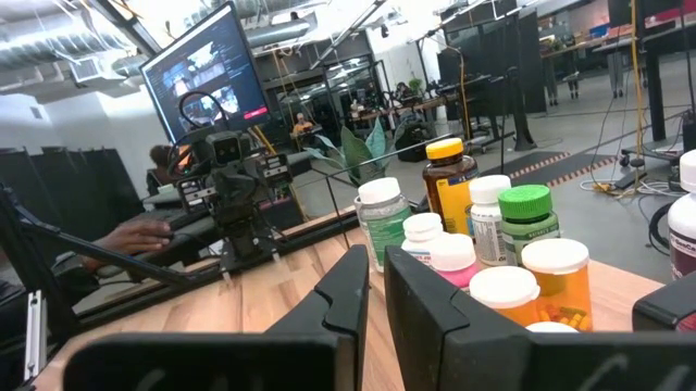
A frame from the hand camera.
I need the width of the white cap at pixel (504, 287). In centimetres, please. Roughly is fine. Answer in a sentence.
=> The width across the white cap at pixel (504, 287) works out to 4 centimetres.
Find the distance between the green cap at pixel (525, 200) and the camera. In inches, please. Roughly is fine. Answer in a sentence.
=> From where the picture was taken, the green cap at pixel (525, 200) is about 12 inches away.
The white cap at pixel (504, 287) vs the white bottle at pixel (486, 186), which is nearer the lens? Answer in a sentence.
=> In the comparison between the white cap at pixel (504, 287) and the white bottle at pixel (486, 186), the closer to the camera is the white cap.
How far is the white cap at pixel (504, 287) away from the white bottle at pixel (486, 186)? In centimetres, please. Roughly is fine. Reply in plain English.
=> Straight-line distance, the white cap at pixel (504, 287) to the white bottle at pixel (486, 186): 17 centimetres.
